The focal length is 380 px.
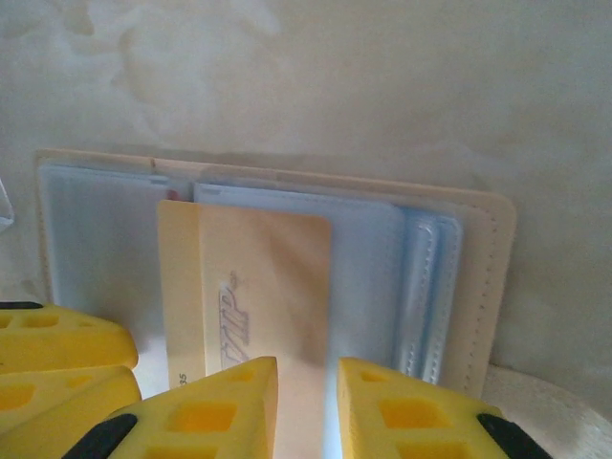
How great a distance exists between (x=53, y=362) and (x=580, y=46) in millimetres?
160

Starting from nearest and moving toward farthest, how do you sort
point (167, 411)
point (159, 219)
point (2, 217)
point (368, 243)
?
point (167, 411) → point (368, 243) → point (159, 219) → point (2, 217)

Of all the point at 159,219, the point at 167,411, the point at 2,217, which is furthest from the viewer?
the point at 2,217

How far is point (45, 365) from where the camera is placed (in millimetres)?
117

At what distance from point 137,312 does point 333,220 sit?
0.267ft

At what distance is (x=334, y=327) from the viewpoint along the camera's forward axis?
0.311 ft

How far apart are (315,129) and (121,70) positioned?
0.071 meters

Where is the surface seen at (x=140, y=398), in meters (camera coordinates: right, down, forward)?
(-0.048, 0.048, 0.109)

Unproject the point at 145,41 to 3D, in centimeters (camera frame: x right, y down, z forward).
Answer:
(-4.9, -5.9, 11.5)

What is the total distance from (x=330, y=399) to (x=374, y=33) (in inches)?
3.63

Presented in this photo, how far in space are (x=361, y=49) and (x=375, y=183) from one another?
3.2 centimetres

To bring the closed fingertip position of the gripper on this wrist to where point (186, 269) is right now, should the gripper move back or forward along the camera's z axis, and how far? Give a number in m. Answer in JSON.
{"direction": "forward", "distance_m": 0.019}

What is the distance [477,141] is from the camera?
8.2 cm

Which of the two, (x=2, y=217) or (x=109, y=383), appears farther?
(x=2, y=217)

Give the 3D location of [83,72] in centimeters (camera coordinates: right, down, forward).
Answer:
(-7.7, -5.6, 12.8)

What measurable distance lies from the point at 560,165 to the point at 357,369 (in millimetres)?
60

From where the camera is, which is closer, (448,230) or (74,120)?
(448,230)

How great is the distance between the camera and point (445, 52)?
82 mm

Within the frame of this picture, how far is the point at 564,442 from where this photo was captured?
86 millimetres

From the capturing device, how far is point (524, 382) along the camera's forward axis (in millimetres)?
87

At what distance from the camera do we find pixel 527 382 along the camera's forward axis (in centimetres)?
8.7

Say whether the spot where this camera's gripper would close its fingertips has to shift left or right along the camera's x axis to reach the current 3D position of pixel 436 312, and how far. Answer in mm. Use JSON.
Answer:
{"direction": "right", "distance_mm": 30}

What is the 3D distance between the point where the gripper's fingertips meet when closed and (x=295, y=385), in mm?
14

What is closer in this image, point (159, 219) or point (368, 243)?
point (368, 243)

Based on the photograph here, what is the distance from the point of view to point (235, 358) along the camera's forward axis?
11.1cm

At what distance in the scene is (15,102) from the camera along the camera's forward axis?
14.7cm

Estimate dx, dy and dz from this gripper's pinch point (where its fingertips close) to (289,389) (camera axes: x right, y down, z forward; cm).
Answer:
(-0.5, 0.8, 1.2)
